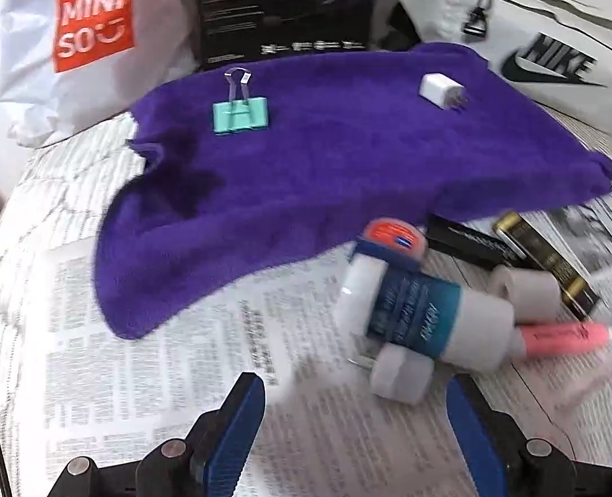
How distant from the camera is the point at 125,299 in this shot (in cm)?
16.0

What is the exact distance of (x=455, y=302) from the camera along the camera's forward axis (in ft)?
0.435

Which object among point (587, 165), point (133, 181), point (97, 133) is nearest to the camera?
point (133, 181)

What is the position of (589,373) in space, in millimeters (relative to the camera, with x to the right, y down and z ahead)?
(152, 64, 133)

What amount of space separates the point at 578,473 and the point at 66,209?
339 millimetres

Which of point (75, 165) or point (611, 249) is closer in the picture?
point (611, 249)

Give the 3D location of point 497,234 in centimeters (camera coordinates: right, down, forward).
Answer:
(11.1, -1.0, 18.2)

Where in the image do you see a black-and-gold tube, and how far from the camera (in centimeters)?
(543, 253), 16.4 centimeters

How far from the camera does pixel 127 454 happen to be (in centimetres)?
12.5

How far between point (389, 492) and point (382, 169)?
197 mm

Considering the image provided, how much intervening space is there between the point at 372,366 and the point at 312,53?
387 mm

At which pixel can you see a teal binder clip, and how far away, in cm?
(240,116), 26.8 cm

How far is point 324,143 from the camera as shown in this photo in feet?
0.841

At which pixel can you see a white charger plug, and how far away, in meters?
(440,92), 0.285 meters

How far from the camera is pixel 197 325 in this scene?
0.170 meters

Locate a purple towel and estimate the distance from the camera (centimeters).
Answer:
[338, 163], 24.0 centimeters

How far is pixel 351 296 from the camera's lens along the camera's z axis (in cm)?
14.1

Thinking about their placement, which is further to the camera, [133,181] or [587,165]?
[587,165]

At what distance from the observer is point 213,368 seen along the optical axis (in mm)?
154

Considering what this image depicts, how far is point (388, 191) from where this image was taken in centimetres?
17.6

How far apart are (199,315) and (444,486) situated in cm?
14.2

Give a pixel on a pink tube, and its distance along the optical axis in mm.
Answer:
(565, 335), 140 mm

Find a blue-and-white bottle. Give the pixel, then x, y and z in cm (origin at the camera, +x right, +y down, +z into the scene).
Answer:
[418,315], at (4.5, 2.7, 13.4)
